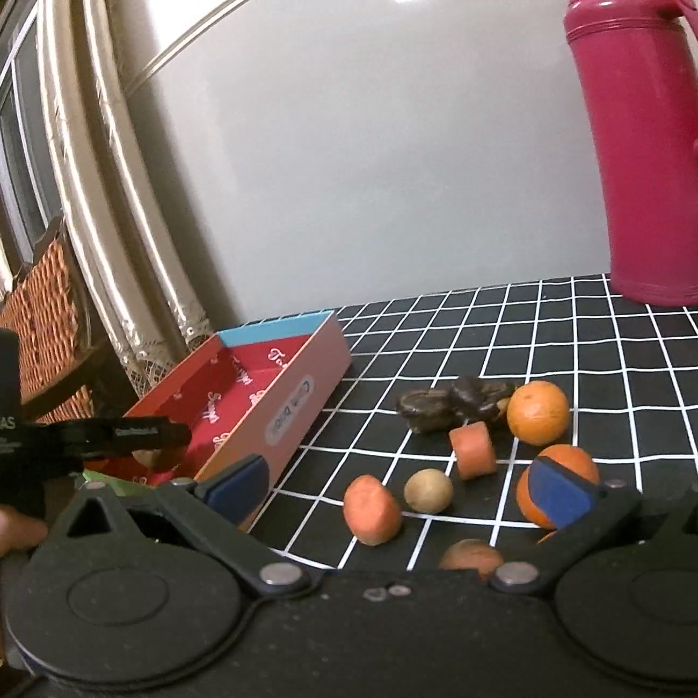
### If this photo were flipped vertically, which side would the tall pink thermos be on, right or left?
Right

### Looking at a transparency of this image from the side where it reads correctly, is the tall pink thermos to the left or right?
Right

